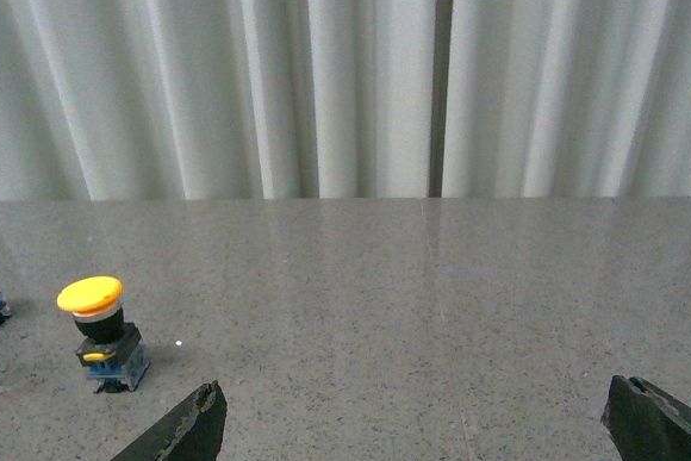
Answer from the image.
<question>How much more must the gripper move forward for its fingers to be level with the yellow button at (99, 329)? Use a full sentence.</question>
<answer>Measured along the approach axis, the fingertips are short of the yellow button at (99, 329) by 7.3 in.</answer>
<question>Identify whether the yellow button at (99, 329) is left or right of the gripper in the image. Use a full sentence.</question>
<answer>Aligning the TCP with the yellow button at (99, 329) requires a shift to the left.</answer>
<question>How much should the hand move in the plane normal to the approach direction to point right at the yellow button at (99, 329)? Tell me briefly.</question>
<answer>Go 7.4 in to the left and 4.5 in down.</answer>
